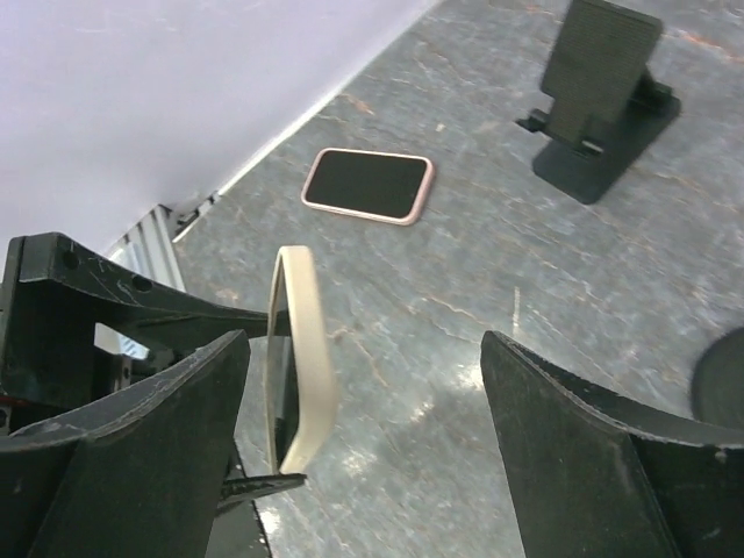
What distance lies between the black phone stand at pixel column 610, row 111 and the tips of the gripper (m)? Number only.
0.276

